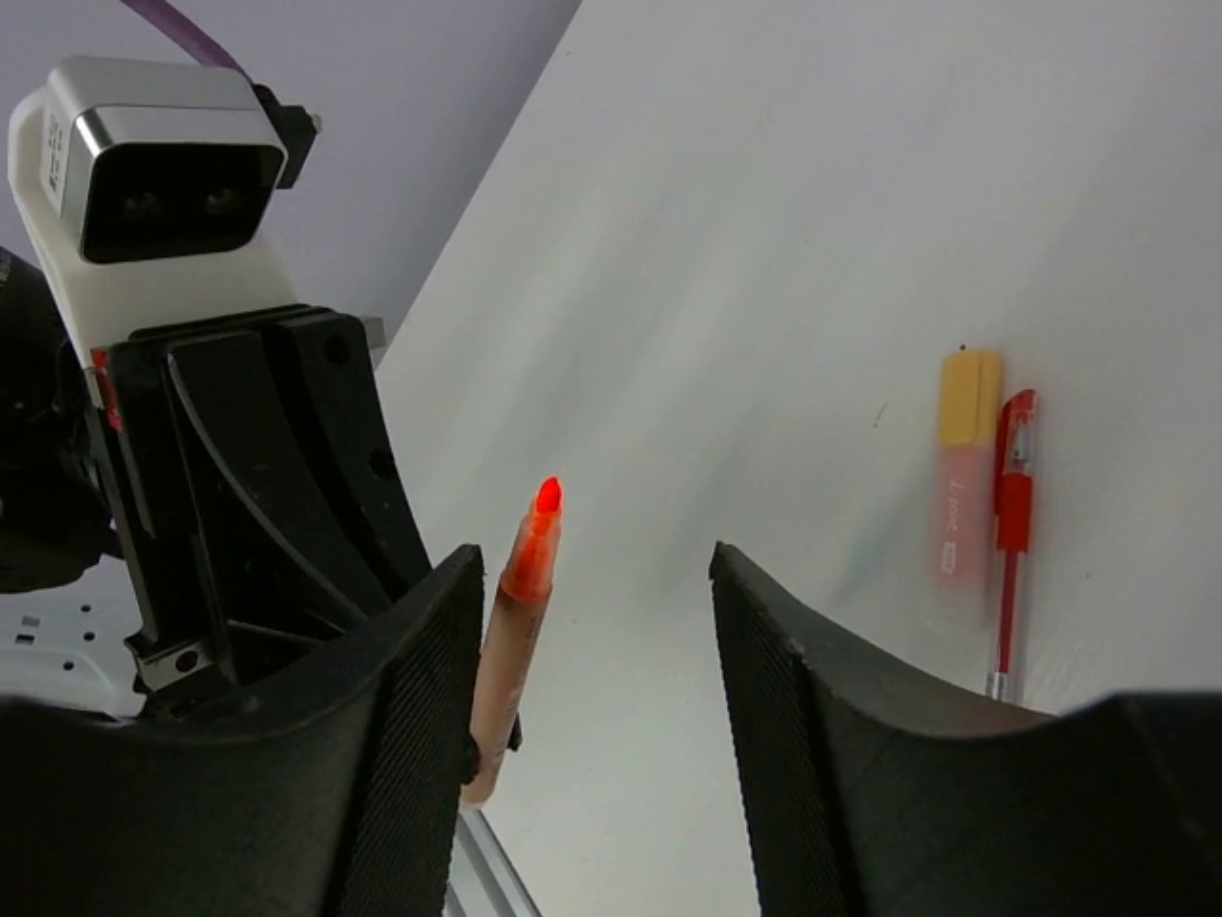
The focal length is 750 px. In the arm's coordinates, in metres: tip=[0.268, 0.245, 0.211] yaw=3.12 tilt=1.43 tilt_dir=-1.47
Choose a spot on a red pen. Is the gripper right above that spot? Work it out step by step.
Red pen: pixel (1016, 430)
Spot straight below the gripper: (597, 564)
Error right in the picture ≈ 0.052 m
Error up in the picture ≈ 0.099 m
Picture right, in the arm's axes = (cos(yaw), sin(yaw)) = (cos(3.12), sin(3.12)) = (-1.000, 0.022)
Picture up, in the arm's axes = (-sin(yaw), cos(yaw)) = (-0.022, -1.000)
Move = error right × picture right + error up × picture up = 0.052 × (-1.000, 0.022) + 0.099 × (-0.022, -1.000) = (-0.054, -0.098) m
Target = tip + move = (0.268, 0.245) + (-0.054, -0.098) = (0.214, 0.147) m
Length of the move = √((-0.054)² + (-0.098)²) = 0.112 m
Lined up (within 0.02 m)? 0.112 ≥ 0.02, so no
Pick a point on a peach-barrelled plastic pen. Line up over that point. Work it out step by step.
Peach-barrelled plastic pen: pixel (524, 591)
Spot straight below the gripper: (597, 564)
Error right in the picture ≈ -0.009 m
Error up in the picture ≈ -0.006 m
Picture right, in the arm's axes = (cos(yaw), sin(yaw)) = (cos(3.12), sin(3.12)) = (-1.000, 0.022)
Picture up, in the arm's axes = (-sin(yaw), cos(yaw)) = (-0.022, -1.000)
Move = error right × picture right + error up × picture up = -0.009 × (-1.000, 0.022) + (-0.006) × (-0.022, -1.000) = (0.009, 0.006) m
Target = tip + move = (0.268, 0.245) + (0.009, 0.006) = (0.277, 0.251) m
Length of the move = √(0.009² + 0.006²) = 0.011 m
Lined up already (within 0.02 m)? 0.011 < 0.02, so yes
